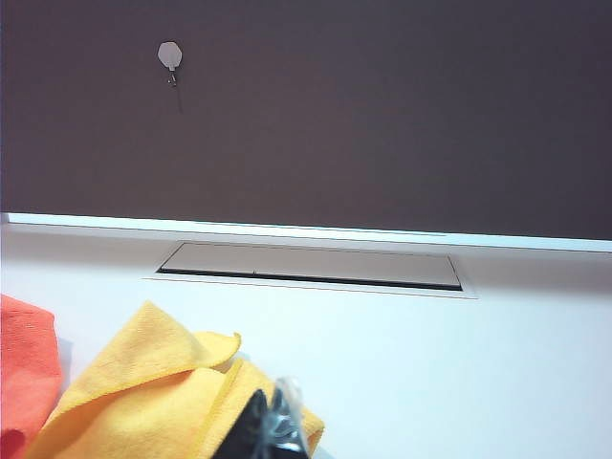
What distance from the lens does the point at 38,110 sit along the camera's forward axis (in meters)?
0.61

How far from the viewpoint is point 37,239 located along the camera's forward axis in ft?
2.08

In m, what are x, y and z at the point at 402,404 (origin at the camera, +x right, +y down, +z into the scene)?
(0.071, 0.139, 0.342)

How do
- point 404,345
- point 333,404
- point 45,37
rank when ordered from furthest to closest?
1. point 45,37
2. point 404,345
3. point 333,404

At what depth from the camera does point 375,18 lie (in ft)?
1.71

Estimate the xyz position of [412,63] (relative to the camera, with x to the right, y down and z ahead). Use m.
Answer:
(0.124, -0.202, 0.537)

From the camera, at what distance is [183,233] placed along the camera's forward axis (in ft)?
2.16

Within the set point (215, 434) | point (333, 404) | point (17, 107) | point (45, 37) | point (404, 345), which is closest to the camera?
point (215, 434)

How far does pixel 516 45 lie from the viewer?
516 millimetres

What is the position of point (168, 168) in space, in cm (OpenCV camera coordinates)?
(-20.4, -8.5, 62.1)

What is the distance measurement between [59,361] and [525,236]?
57.1 centimetres

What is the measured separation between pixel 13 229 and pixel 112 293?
301 mm

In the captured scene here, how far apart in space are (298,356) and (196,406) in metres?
0.13

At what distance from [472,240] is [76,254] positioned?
1.796 ft

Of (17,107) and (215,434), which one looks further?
(17,107)

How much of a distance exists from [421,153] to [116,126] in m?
0.42

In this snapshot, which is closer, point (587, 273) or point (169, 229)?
point (587, 273)

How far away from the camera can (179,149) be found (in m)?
0.61

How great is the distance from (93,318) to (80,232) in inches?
10.23

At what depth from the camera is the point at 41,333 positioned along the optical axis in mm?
365

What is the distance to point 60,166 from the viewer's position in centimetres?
63.7

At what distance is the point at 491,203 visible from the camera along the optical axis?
1.949 ft

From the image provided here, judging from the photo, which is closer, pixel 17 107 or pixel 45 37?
pixel 45 37
